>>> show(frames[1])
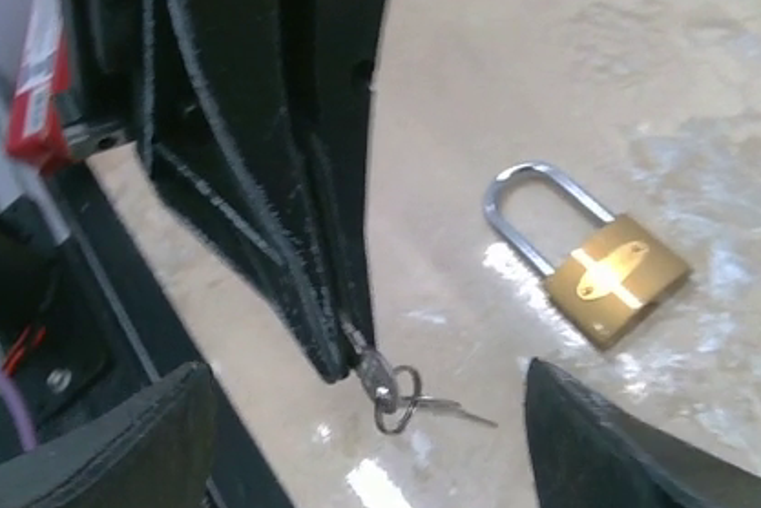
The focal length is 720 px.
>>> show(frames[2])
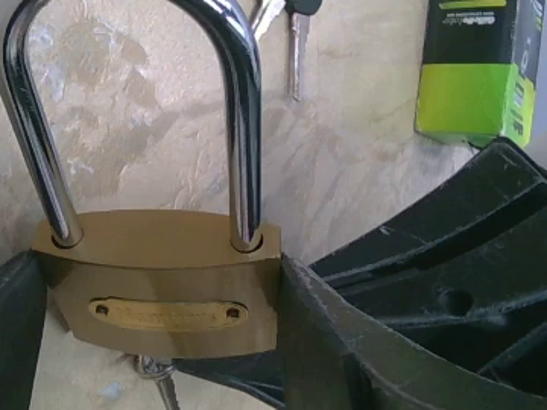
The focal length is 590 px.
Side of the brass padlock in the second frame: left.
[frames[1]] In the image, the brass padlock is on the right.
